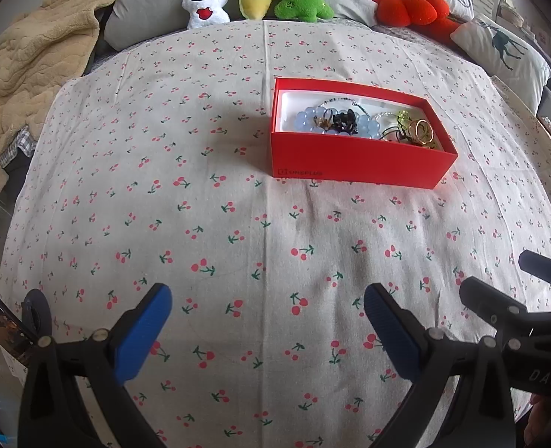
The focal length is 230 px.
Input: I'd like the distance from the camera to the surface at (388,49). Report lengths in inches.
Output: 12.8 in, roughly.
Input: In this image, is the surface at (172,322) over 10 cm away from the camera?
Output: Yes.
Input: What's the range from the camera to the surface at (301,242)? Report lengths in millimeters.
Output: 181 mm from the camera.
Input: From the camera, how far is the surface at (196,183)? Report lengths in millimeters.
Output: The camera is 202 mm from the surface at (196,183).
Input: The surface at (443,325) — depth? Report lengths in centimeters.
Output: Roughly 13.6 cm.
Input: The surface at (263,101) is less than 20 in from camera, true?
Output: Yes.
